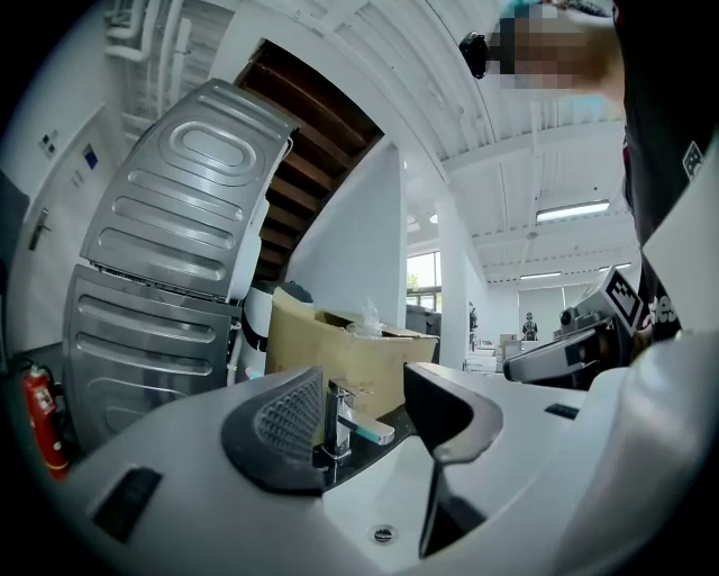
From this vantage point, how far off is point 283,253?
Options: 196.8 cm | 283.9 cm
196.8 cm
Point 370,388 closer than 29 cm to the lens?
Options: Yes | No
No
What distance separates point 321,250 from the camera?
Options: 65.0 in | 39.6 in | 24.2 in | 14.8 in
65.0 in
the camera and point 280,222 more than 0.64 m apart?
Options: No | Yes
Yes
